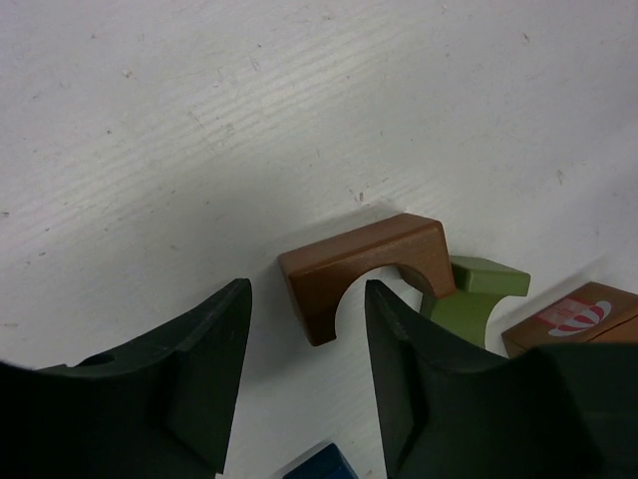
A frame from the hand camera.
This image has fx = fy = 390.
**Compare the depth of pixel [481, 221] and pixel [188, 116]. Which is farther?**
Pixel [481, 221].

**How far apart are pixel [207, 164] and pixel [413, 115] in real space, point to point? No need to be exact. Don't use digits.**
Nine centimetres.

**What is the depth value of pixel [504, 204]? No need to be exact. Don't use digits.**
Nineteen centimetres.

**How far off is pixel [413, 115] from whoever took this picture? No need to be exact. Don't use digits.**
Seventeen centimetres.

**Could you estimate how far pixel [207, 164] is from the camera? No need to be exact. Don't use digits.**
Fifteen centimetres.

